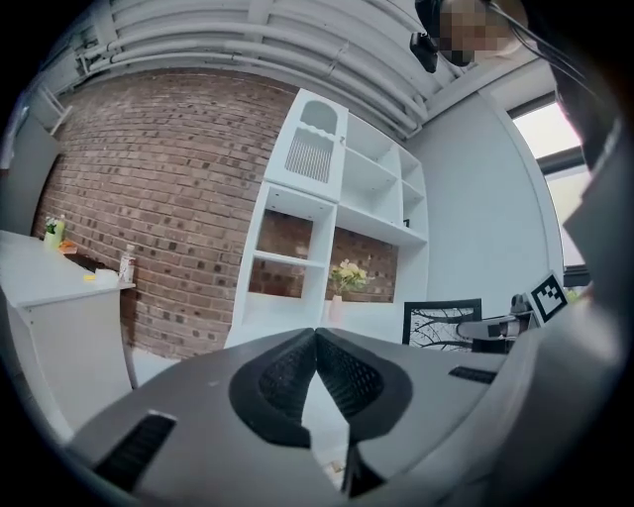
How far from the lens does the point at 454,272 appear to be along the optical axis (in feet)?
2.911

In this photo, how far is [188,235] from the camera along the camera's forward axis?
0.605 meters

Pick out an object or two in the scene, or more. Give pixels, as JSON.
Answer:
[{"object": "window", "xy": [563, 214]}]

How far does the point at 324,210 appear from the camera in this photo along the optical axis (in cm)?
60.9

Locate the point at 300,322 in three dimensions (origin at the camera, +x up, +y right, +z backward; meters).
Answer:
(-0.282, -0.061, -0.553)

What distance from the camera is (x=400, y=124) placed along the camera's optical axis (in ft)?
3.762

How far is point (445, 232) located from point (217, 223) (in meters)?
1.590

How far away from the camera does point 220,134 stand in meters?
0.678

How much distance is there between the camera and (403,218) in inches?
39.53

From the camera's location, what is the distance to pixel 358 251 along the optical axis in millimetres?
983

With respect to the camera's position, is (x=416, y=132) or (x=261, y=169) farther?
(x=416, y=132)

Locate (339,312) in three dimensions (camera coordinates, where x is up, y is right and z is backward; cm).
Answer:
(-29.3, 11.0, -67.4)

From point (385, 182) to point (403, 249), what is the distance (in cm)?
48.3

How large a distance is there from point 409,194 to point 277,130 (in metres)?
0.987

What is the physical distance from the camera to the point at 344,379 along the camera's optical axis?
71 mm

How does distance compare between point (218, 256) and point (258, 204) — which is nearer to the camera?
point (258, 204)

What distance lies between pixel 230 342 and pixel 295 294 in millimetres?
493

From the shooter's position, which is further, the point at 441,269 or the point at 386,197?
the point at 441,269
